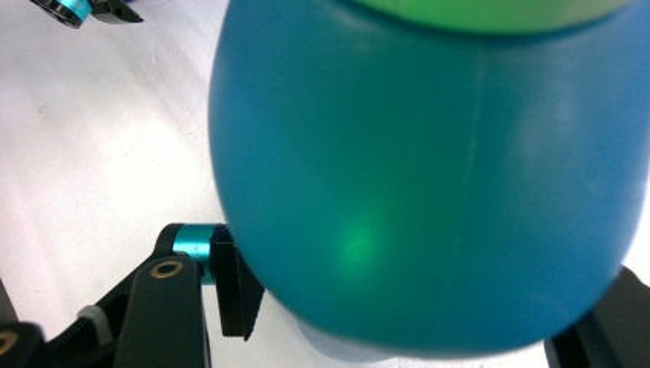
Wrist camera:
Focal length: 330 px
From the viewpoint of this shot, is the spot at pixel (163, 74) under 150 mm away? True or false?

false

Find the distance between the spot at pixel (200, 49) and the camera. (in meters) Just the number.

0.268

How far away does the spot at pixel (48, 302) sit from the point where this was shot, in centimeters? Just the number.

18.2

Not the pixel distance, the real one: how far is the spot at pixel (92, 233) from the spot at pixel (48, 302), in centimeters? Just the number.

4.1

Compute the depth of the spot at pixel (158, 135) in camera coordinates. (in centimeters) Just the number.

23.1

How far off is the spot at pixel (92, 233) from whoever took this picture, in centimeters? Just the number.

19.9

